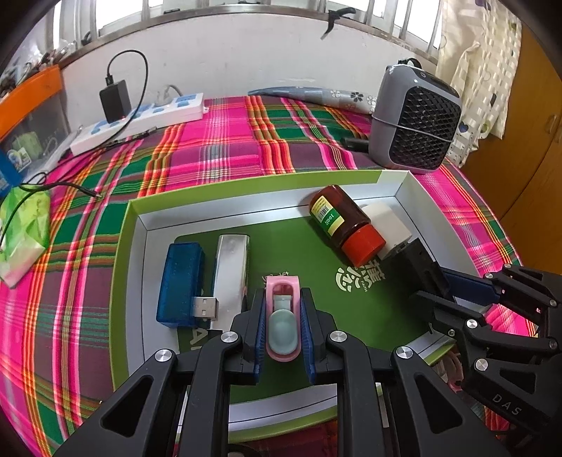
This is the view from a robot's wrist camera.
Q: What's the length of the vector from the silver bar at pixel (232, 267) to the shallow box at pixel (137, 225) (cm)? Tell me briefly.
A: About 7.9 cm.
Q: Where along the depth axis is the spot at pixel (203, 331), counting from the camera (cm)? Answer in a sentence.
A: I'd estimate 11.3 cm.
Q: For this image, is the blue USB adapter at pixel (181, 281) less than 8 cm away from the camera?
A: No
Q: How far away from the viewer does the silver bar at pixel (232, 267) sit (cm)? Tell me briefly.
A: Roughly 13.0 cm from the viewpoint.
